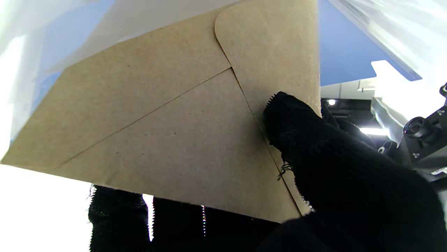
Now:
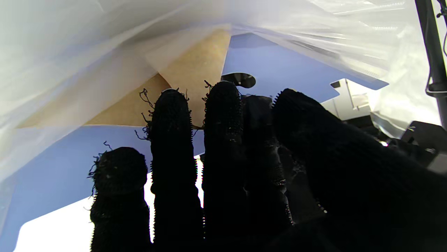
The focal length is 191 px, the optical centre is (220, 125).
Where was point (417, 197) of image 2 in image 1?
on the gripper
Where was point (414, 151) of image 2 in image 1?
[431, 134]
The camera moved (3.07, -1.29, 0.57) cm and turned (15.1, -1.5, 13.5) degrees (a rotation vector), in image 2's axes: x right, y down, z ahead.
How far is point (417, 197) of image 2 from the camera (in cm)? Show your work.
Same point in image 1: it moves with the camera, so can't triangulate
Estimated depth ≈ 4.8 cm
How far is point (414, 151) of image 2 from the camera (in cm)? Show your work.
Same point in image 1: (431, 134)
Lens distortion: too large to triangulate
Estimated depth ≈ 13.2 cm
